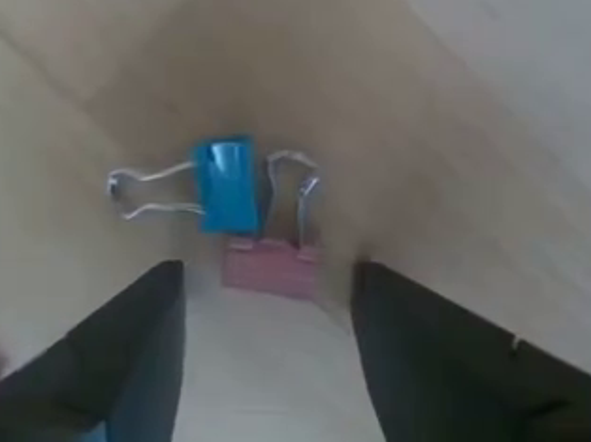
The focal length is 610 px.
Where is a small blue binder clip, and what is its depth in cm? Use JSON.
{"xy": [221, 157], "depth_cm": 9.2}
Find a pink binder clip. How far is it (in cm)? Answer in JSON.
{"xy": [271, 266], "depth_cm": 10.0}
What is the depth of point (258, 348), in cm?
10.5
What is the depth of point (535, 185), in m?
0.10
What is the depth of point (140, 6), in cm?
9.0
